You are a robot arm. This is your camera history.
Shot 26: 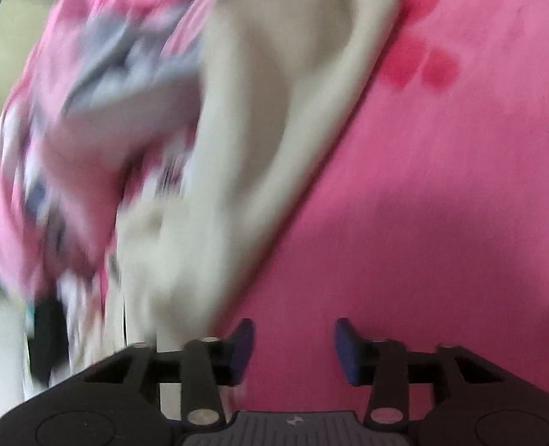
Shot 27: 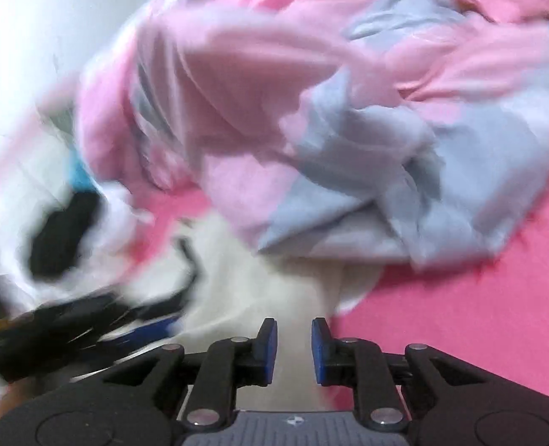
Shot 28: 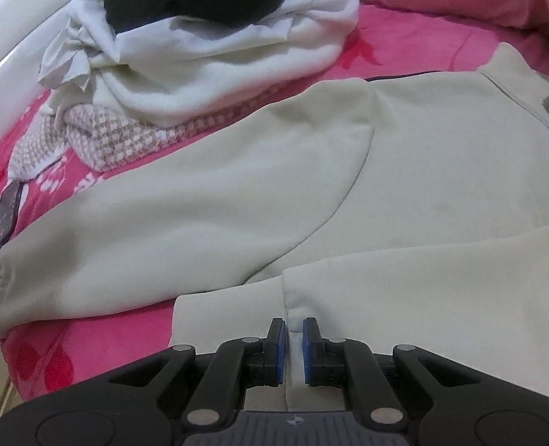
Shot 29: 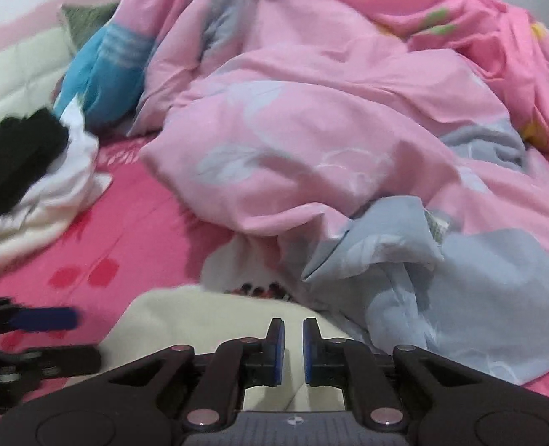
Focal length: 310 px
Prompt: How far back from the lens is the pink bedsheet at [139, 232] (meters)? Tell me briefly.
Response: The depth is 0.379m.

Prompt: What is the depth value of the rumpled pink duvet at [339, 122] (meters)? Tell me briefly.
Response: Its depth is about 0.185m.

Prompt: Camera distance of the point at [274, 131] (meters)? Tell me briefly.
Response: The camera is 0.185m from the point at [274, 131].

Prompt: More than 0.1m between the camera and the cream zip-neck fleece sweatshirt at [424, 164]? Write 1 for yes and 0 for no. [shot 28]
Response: 1

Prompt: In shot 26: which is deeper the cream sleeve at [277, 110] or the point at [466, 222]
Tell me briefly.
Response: My answer is the cream sleeve at [277, 110].

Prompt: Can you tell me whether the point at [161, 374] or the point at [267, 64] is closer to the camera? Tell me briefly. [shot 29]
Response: That's the point at [161, 374].

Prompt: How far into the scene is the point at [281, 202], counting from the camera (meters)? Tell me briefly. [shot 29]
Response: 0.192m, roughly.

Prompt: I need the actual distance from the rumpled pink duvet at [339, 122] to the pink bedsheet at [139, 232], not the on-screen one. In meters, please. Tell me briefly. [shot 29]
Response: Around 0.298m.

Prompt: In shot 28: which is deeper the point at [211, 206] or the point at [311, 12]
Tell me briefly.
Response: The point at [311, 12] is further.

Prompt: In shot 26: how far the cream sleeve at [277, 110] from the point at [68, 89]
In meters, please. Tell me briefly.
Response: Approximately 0.263m.

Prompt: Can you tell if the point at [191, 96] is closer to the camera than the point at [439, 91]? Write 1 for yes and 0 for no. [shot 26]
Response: 0

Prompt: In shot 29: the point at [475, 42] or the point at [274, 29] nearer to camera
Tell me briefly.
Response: I'd say the point at [475, 42].

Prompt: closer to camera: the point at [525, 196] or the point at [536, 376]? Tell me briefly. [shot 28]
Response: That would be the point at [536, 376].

